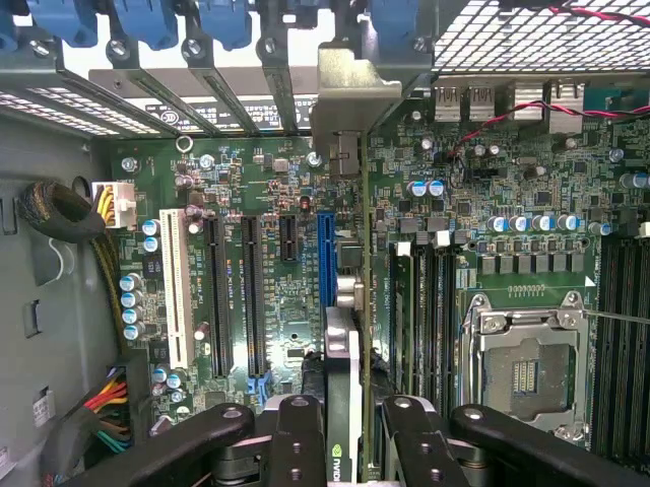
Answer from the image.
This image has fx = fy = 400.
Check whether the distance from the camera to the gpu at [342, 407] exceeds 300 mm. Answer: no
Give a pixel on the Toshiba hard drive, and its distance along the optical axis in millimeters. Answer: no Toshiba hard drive in view
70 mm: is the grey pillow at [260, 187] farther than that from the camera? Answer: not in view
